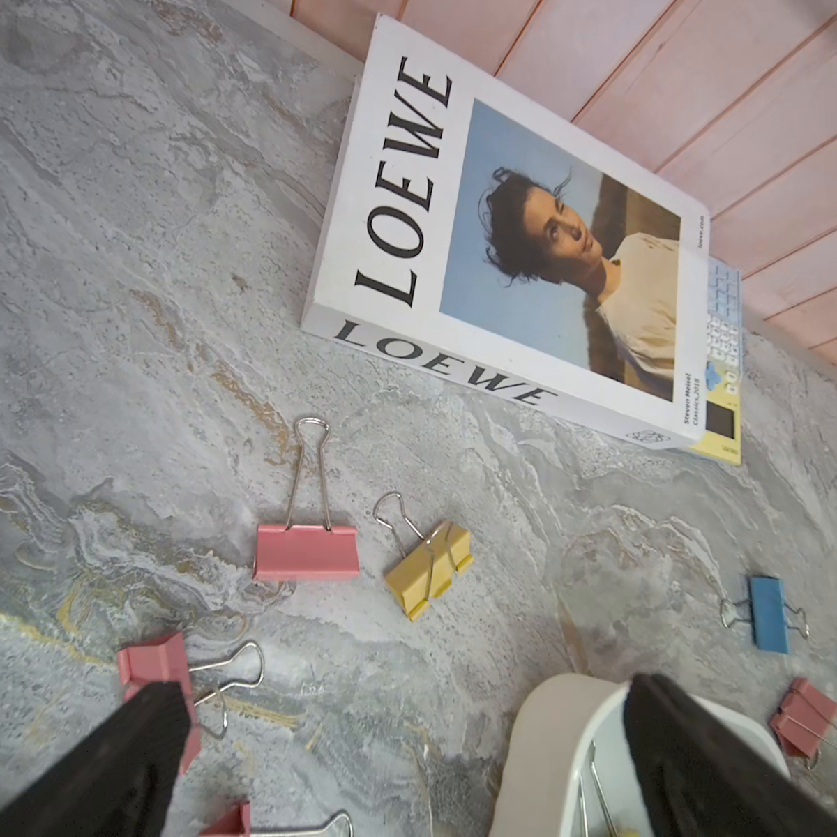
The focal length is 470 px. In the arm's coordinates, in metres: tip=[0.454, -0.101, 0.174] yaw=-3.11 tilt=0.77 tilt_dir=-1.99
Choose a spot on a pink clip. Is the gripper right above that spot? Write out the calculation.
Pink clip: at (298, 553)
Going straight down, the gripper lands at: (284, 598)
Offset right in the picture ≈ 0.003 m
Offset up in the picture ≈ 0.021 m
Picture right, in the arm's axes = (cos(yaw), sin(yaw)) = (cos(-3.11), sin(-3.11)) = (-1.000, -0.032)
Picture up, in the arm's axes = (-sin(yaw), cos(yaw)) = (0.032, -1.000)
Move = offset right × picture right + offset up × picture up = 0.003 × (-1.000, -0.032) + 0.021 × (0.032, -1.000) = (-0.002, -0.021) m
New position = tip + move = (0.454, -0.101) + (-0.002, -0.021) = (0.452, -0.122) m
Length of the move = √((-0.002)² + (-0.021)²) = 0.021 m
Lined up (within 0.02 m)? 0.021 ≥ 0.02, so no
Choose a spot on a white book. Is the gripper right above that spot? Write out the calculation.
White book: at (512, 257)
Going straight down, the gripper lands at: (284, 598)
Offset right in the picture ≈ 0.113 m
Offset up in the picture ≈ 0.177 m
Picture right, in the arm's axes = (cos(yaw), sin(yaw)) = (cos(-3.11), sin(-3.11)) = (-1.000, -0.032)
Picture up, in the arm's axes = (-sin(yaw), cos(yaw)) = (0.032, -1.000)
Move = offset right × picture right + offset up × picture up = 0.113 × (-1.000, -0.032) + 0.177 × (0.032, -1.000) = (-0.107, -0.181) m
New position = tip + move = (0.454, -0.101) + (-0.107, -0.181) = (0.347, -0.282) m
Length of the move = √((-0.107)² + (-0.181)²) = 0.210 m
Lined up (within 0.02 m)? 0.210 ≥ 0.02, so no
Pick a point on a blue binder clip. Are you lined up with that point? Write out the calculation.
Blue binder clip: at (768, 602)
Going straight down, the gripper lands at: (284, 598)
Offset right in the picture ≈ 0.355 m
Offset up in the picture ≈ -0.019 m
Picture right, in the arm's axes = (cos(yaw), sin(yaw)) = (cos(-3.11), sin(-3.11)) = (-1.000, -0.032)
Picture up, in the arm's axes = (-sin(yaw), cos(yaw)) = (0.032, -1.000)
Move = offset right × picture right + offset up × picture up = 0.355 × (-1.000, -0.032) + (-0.019) × (0.032, -1.000) = (-0.356, 0.008) m
New position = tip + move = (0.454, -0.101) + (-0.356, 0.008) = (0.098, -0.093) m
Length of the move = √((-0.356)² + 0.008²) = 0.356 m
Lined up (within 0.02 m)? 0.356 ≥ 0.02, so no
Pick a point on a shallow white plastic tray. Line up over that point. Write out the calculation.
Shallow white plastic tray: at (568, 716)
Going straight down, the gripper lands at: (284, 598)
Offset right in the picture ≈ 0.128 m
Offset up in the picture ≈ -0.052 m
Picture right, in the arm's axes = (cos(yaw), sin(yaw)) = (cos(-3.11), sin(-3.11)) = (-1.000, -0.032)
Picture up, in the arm's axes = (-sin(yaw), cos(yaw)) = (0.032, -1.000)
Move = offset right × picture right + offset up × picture up = 0.128 × (-1.000, -0.032) + (-0.052) × (0.032, -1.000) = (-0.130, 0.048) m
New position = tip + move = (0.454, -0.101) + (-0.130, 0.048) = (0.324, -0.053) m
Length of the move = √((-0.130)² + 0.048²) = 0.139 m
Lined up before the move (within 0.02 m)? 0.139 ≥ 0.02, so no
